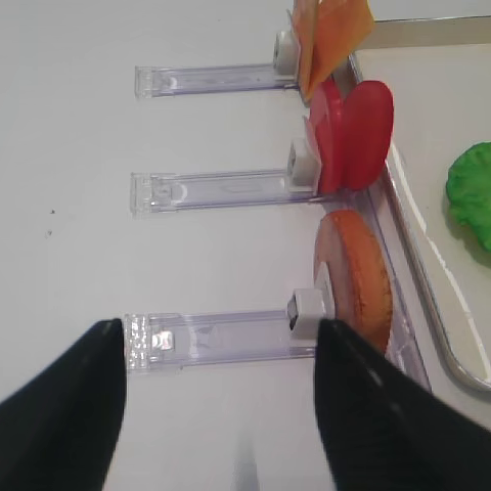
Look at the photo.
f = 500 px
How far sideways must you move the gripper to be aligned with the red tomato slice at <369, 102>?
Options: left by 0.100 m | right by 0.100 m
right by 0.100 m
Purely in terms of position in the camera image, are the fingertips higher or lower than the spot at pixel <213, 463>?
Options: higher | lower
higher
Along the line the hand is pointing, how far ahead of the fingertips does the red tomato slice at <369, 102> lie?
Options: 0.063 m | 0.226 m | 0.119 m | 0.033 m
0.226 m
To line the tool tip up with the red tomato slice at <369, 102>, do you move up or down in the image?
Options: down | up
up
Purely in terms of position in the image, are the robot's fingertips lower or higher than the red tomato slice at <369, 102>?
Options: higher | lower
lower
